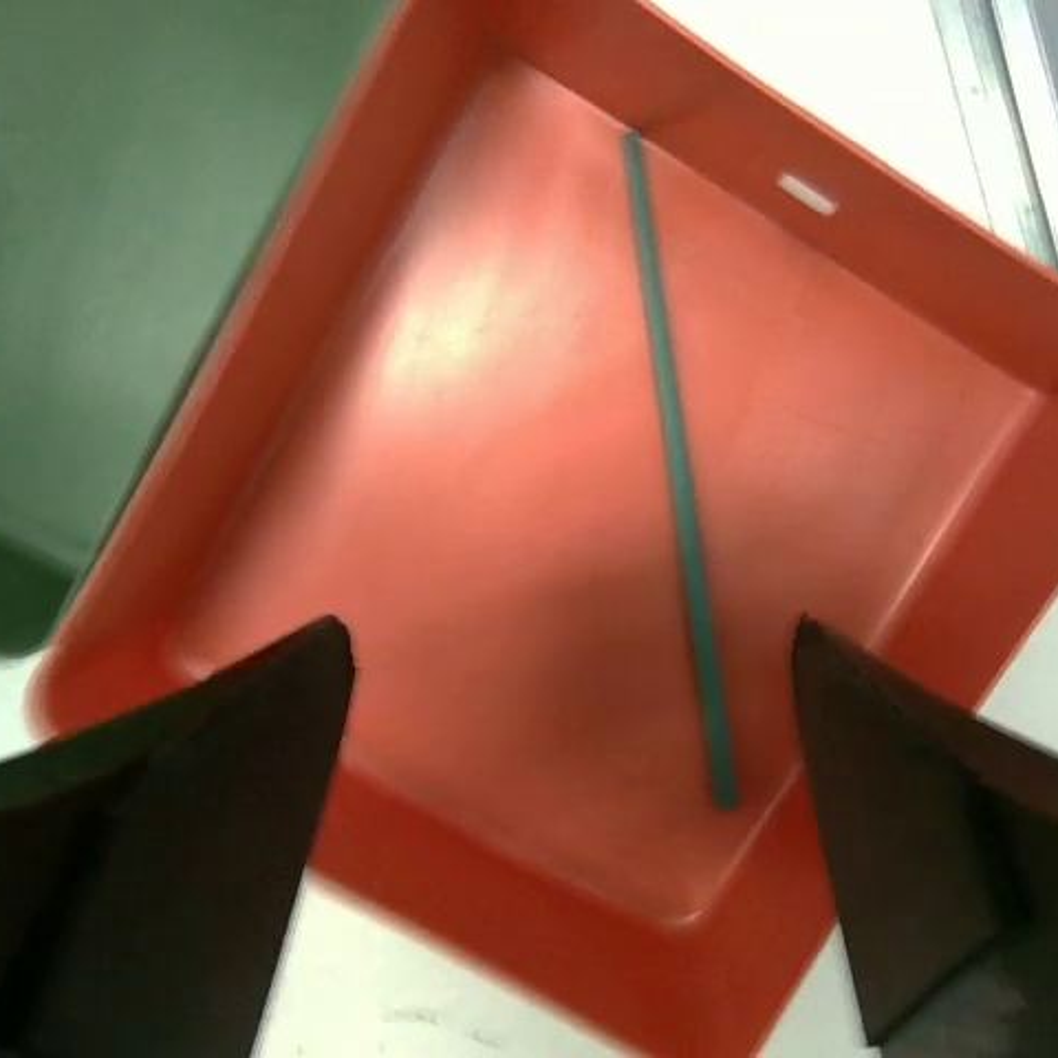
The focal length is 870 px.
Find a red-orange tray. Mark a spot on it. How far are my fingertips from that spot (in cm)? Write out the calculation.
Where the fingertips would meet: pixel (570, 638), depth ≈ 14.9 cm
Red-orange tray: pixel (450, 441), depth ≈ 23.7 cm
Ahead = object depth - fingertip depth = 23.7 - 14.9 = 8.8 cm
Right of the fingertips ≈ -3.6 cm
Down from the fingertips ≈ -4.4 cm
Straight-line distance = sqrt(ahead^2 + right^2 + down^2) = sqrt(8.8^2 + (-3.6)^2 + (-4.4)^2) = 10.5 cm
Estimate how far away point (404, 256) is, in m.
0.229
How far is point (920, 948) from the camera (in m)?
0.092
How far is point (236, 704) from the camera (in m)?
0.105
